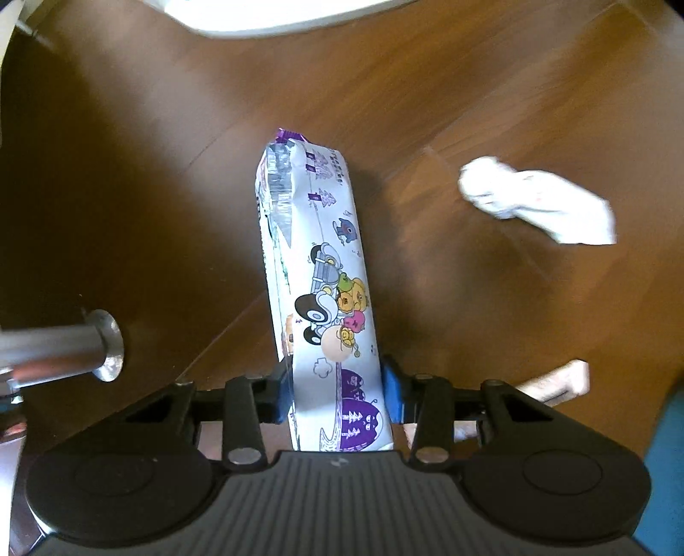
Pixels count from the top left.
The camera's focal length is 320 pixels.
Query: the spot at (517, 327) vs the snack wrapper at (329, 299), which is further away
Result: spot at (517, 327)
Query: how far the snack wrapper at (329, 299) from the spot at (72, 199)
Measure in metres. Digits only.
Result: 0.39
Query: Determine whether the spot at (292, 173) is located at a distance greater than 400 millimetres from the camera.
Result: no
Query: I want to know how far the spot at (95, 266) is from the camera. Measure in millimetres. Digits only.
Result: 274
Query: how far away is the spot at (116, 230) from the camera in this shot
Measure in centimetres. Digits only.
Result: 27
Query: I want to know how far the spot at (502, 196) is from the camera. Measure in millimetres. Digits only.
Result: 207
